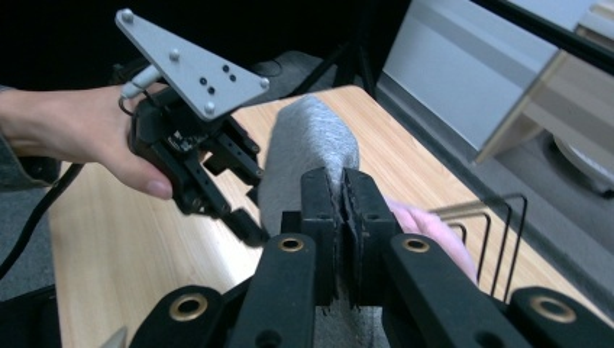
> For this photo, is the spot at pixel (16, 144) or the spot at pixel (597, 134) closer to the camera?
The spot at pixel (16, 144)
> I need to know: is the spot at pixel (206, 193) nearer the camera than the spot at pixel (32, 199) is? Reply YES or NO.
YES
> Which has the larger depth value, the spot at pixel (484, 79) or the spot at pixel (574, 22)?
The spot at pixel (484, 79)
